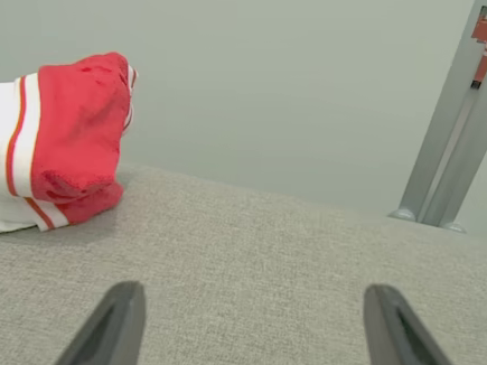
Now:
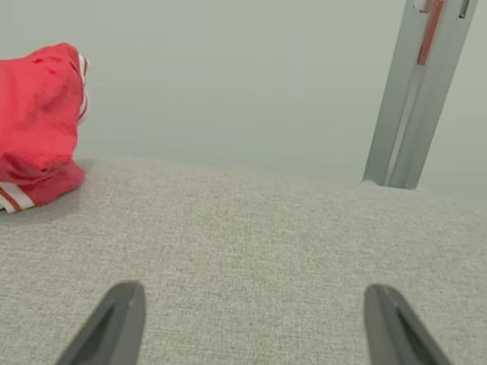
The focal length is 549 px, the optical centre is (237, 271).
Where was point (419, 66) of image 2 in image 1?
[471, 92]
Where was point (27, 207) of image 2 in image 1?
[61, 226]
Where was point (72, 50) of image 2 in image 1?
[122, 61]
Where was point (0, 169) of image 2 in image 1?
[38, 187]
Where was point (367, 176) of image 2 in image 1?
[403, 205]
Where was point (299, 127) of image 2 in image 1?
[339, 148]
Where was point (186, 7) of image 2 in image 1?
[235, 15]
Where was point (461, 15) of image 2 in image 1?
out of view
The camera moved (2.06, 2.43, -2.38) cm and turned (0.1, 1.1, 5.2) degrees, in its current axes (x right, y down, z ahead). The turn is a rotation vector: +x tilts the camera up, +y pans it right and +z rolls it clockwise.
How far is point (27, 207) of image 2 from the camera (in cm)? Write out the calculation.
In image 1: (61, 226)
Lens distortion: small
Without the rotation = (61, 226) rotated by (-0.1, -1.1, -5.2) degrees = (46, 243)
Parallax in y = 243 − 207 = 36 px
Pixels from centre = 243 − 271 = -28 px
Depth = (focal length × move down − pixels from centre × move ahead) / parallax = (549 × 2.43 − (-28) × (-2.38)) / 36 = (1334.07 − 66.64) / 36 = 1267.43 / 36 = 35.2 cm
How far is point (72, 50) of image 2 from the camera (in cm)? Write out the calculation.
In image 1: (122, 61)
Lens distortion: small
Without the rotation = (122, 61) rotated by (-0.1, -1.1, -5.2) degrees = (92, 73)
Parallax in y = 73 − 50 = 23 px
Pixels from centre = 73 − 271 = -198 px
Depth = (focal length × move down − pixels from centre × move ahead) / parallax = (549 × 2.43 − (-198) × (-2.38)) / 23 = (1334.07 − 471.24) / 23 = 862.83 / 23 = 37.5 cm
